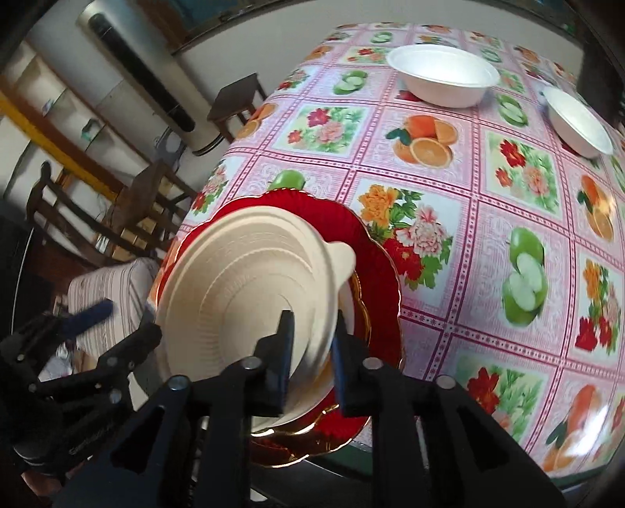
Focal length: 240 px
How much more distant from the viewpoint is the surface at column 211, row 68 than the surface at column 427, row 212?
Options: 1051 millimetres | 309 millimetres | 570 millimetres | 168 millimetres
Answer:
1051 millimetres
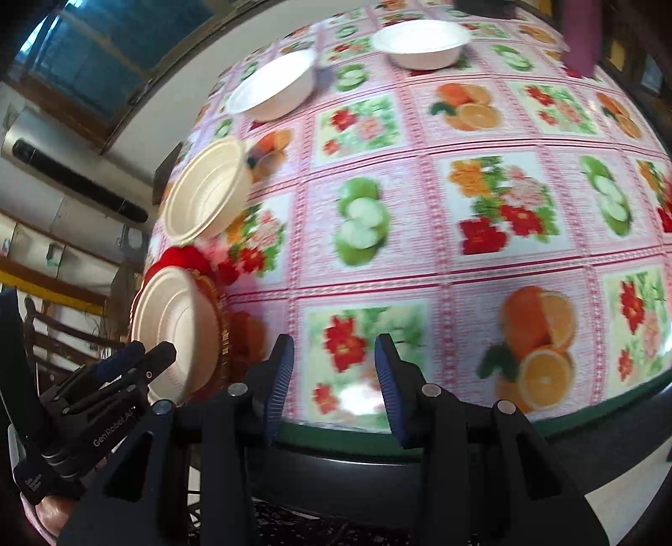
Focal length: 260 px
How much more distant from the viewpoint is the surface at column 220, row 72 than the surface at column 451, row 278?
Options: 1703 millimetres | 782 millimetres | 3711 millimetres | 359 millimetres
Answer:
782 millimetres
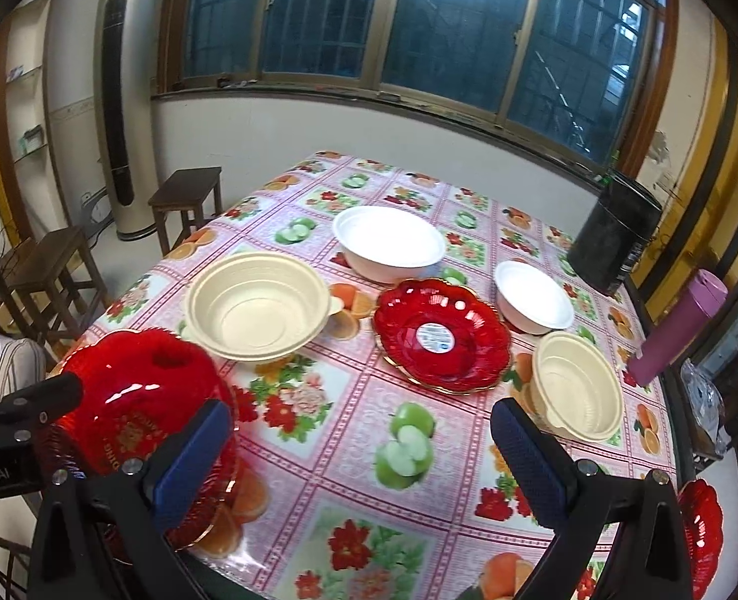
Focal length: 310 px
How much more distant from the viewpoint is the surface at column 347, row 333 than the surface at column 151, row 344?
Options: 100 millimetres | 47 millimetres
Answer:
100 millimetres
